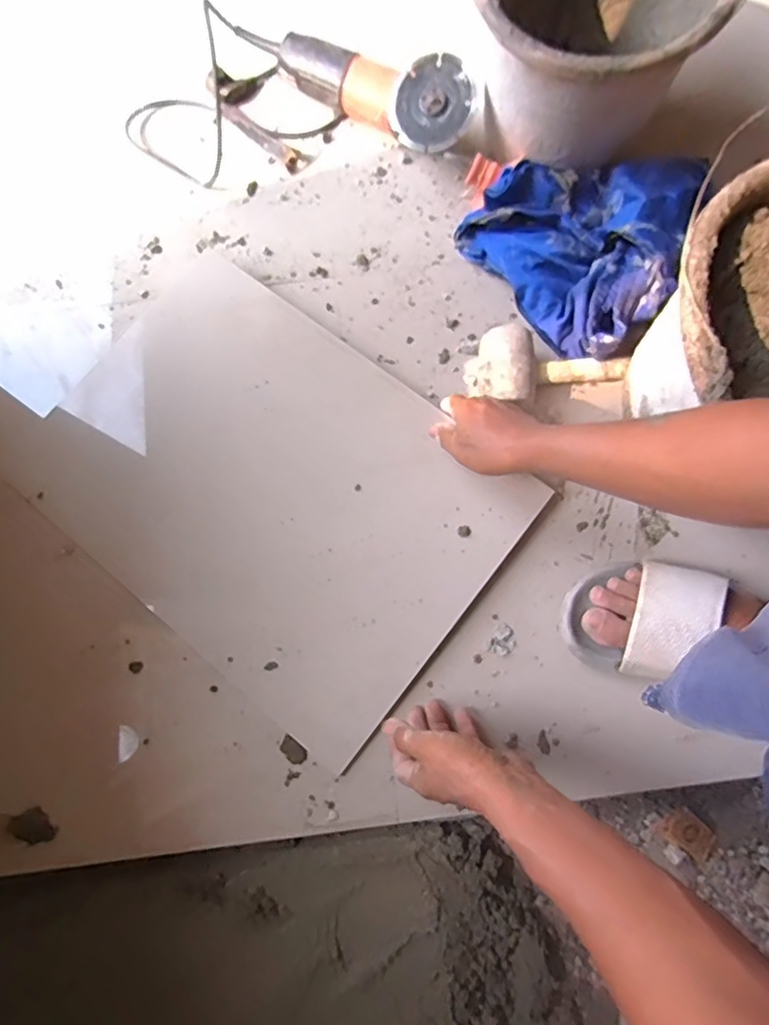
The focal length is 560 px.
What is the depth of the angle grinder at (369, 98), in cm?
68.4
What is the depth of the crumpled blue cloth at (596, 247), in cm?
64.0
